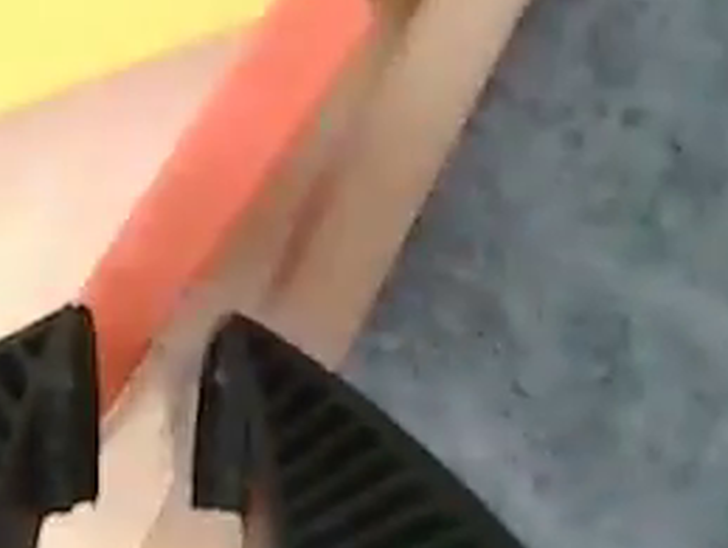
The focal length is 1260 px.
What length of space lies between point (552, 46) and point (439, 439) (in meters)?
0.05

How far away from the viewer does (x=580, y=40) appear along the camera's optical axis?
0.495 feet

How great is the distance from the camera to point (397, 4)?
141 mm

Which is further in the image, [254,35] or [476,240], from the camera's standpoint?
[476,240]

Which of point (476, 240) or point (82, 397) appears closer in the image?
point (82, 397)

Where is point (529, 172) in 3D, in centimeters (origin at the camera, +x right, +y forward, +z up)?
(2.0, 15.4, 1.2)

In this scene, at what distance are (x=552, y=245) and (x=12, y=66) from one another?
68 mm

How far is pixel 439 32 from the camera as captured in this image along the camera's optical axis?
0.14m

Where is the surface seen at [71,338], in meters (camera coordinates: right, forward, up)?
(-0.028, 0.119, -0.006)

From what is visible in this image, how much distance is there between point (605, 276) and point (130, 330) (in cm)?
6.0

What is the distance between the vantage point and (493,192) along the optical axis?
15.4cm

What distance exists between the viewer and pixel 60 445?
0.11 m

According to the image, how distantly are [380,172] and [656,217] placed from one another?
0.04 m

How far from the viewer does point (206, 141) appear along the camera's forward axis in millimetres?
130

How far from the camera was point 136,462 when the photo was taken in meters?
0.16

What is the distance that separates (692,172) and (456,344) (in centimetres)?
3.5

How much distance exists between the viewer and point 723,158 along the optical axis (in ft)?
0.52

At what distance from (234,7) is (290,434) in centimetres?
4.7

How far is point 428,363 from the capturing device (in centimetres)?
15.9

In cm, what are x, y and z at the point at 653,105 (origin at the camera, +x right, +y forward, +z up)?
(3.4, 15.4, 2.0)
